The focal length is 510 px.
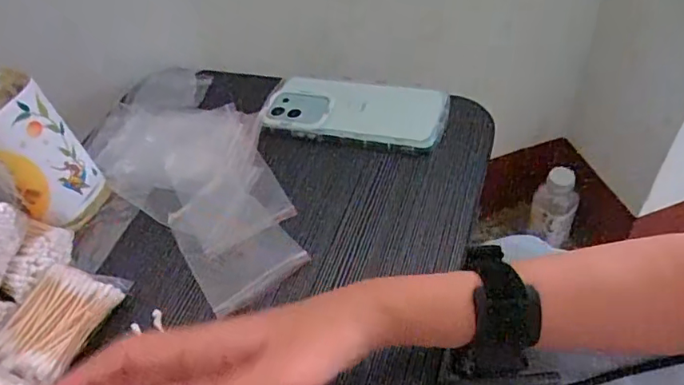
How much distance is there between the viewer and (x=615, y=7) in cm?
52.1

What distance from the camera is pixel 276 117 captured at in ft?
1.545

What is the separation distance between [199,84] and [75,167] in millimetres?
160

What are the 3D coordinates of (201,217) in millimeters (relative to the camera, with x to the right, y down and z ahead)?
(-113, 20, 415)

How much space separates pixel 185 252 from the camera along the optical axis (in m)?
0.394

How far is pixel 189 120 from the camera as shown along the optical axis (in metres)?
0.488

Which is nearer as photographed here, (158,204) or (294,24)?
(158,204)

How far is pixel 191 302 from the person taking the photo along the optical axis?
0.368 meters

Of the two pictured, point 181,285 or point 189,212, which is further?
point 189,212

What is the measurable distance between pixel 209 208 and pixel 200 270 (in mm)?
59

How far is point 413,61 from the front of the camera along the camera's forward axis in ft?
2.107

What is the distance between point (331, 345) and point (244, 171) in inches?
8.75

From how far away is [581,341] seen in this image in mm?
302

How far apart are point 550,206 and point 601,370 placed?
1.733 feet

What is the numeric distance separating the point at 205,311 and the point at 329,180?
0.146m

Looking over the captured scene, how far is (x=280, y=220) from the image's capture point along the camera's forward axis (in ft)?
1.326

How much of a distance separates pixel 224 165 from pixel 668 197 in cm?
64.1

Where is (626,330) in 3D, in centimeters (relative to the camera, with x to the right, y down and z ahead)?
(16.6, 8.0, 30.0)

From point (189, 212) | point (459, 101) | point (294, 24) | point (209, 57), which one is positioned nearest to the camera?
point (189, 212)

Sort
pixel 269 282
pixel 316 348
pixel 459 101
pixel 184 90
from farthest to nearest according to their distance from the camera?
pixel 184 90 > pixel 459 101 > pixel 269 282 > pixel 316 348

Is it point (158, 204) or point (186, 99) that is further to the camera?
point (186, 99)

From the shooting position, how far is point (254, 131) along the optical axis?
1.498 feet

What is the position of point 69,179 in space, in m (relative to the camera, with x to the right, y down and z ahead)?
(-0.216, -0.010, 0.409)
